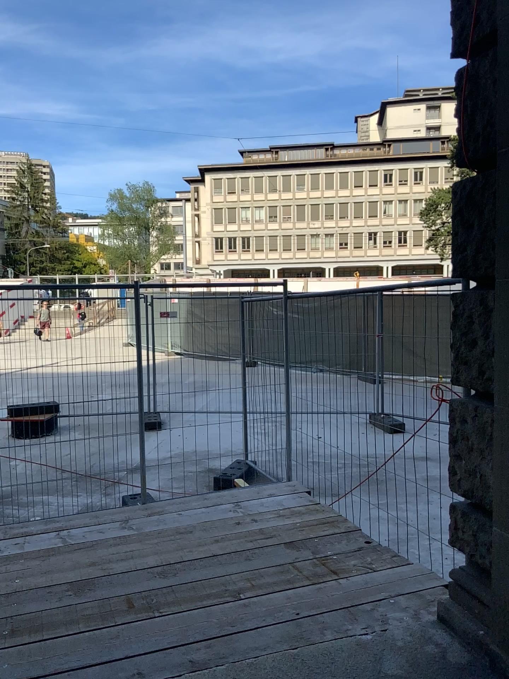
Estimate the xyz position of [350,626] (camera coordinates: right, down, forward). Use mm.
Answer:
(472, 1436, 2756)

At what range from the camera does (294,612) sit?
9.41ft

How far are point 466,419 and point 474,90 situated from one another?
1.48 m

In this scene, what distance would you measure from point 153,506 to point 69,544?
81cm

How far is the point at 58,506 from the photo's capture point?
4.29m

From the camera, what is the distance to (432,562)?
423 centimetres

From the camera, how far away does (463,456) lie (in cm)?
261

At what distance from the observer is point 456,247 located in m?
2.63

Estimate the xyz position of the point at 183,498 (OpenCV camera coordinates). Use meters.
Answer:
(-0.58, 1.37, 4.64)

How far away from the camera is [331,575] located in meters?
3.26

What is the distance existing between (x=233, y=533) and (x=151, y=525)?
61 centimetres

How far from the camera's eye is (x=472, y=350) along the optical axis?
2607 mm

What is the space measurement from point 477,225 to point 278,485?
317cm

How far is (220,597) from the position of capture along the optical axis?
3.03 m

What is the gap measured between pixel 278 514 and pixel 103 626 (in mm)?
1668

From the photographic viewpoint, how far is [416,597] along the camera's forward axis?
9.85 ft

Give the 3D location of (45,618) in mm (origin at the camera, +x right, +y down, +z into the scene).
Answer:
(-1054, 1446, 2852)
